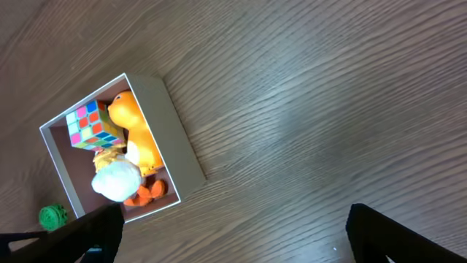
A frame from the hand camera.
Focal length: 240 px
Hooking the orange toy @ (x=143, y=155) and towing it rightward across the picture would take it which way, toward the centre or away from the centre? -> Toward the centre.
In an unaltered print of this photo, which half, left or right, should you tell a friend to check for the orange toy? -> Left.
